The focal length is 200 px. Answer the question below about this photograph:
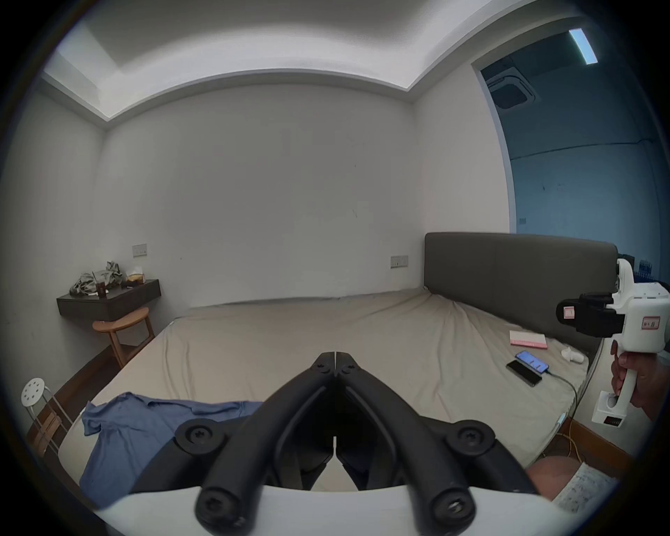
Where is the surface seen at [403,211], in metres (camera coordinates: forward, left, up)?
(1.565, -0.577, 0.478)

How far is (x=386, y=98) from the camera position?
4.559 feet

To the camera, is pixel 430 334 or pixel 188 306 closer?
pixel 430 334

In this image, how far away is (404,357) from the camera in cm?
69.9

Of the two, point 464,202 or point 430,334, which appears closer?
point 430,334

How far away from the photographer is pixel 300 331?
968 millimetres

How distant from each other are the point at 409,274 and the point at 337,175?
1.02 m

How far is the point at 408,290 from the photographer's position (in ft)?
5.23

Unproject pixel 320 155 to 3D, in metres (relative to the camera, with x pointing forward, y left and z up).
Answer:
(1.347, 0.112, 0.859)

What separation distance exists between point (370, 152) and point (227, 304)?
164.4 centimetres

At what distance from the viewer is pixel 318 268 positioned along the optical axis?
1468 millimetres

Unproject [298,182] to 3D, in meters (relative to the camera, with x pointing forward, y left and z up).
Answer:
(1.341, 0.270, 0.625)

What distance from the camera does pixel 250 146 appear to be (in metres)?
1.21

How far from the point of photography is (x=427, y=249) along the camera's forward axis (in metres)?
1.57

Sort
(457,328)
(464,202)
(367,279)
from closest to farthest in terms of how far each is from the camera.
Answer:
1. (457,328)
2. (464,202)
3. (367,279)

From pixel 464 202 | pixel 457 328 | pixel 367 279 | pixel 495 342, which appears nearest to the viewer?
pixel 495 342

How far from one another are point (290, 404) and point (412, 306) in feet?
4.28

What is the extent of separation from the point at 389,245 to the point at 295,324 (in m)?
0.98

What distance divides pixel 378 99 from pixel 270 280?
1864 mm

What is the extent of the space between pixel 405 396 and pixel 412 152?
6.014ft

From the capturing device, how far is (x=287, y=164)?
1.30 meters

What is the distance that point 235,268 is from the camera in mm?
1323

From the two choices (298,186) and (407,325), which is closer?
(407,325)
